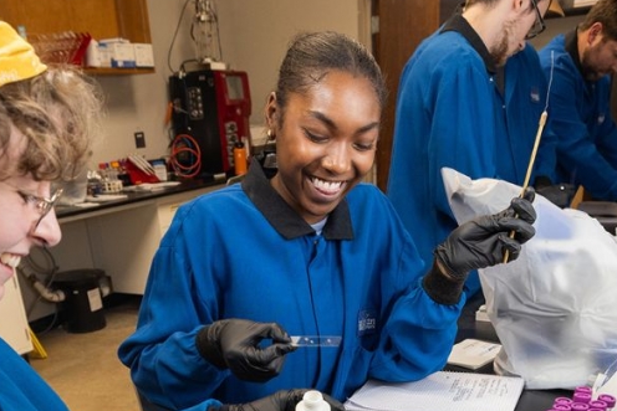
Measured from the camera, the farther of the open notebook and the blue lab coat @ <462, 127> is the blue lab coat.
